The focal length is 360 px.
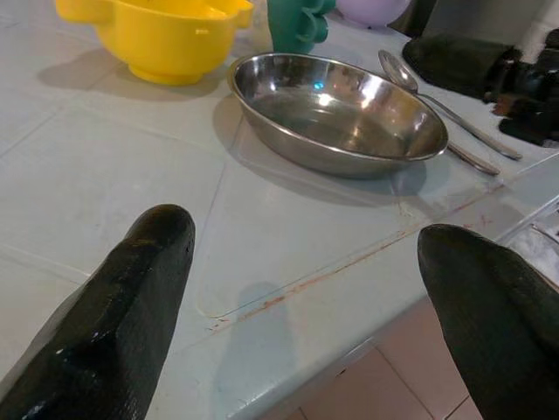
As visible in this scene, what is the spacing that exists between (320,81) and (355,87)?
0.102ft

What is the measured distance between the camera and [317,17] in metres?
0.328

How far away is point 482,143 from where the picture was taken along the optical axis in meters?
0.332

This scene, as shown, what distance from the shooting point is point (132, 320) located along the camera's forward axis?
61 mm

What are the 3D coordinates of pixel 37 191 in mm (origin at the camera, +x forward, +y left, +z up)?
(172, 119, 8)

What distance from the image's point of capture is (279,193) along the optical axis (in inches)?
8.35

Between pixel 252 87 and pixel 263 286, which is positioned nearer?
pixel 263 286

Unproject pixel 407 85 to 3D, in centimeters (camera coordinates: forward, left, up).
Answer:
(38.6, -13.6, 13.3)

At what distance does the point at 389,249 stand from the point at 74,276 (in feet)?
0.502

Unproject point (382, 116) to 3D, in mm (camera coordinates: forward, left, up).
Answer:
(302, -85, 77)

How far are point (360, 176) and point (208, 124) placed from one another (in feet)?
0.365

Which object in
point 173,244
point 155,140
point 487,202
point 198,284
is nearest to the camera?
point 173,244

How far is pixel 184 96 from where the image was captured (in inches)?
10.70

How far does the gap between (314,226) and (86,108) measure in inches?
6.68

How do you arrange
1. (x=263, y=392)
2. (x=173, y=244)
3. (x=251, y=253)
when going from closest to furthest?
(x=173, y=244), (x=263, y=392), (x=251, y=253)

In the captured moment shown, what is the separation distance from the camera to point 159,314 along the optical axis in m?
0.074

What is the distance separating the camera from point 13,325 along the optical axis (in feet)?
0.402

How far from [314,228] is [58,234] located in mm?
123

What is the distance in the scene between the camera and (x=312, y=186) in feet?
0.736

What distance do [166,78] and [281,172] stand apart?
4.82 inches

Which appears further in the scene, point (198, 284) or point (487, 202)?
point (487, 202)

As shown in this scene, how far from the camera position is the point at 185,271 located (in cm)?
9.8

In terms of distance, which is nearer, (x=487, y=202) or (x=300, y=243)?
(x=300, y=243)
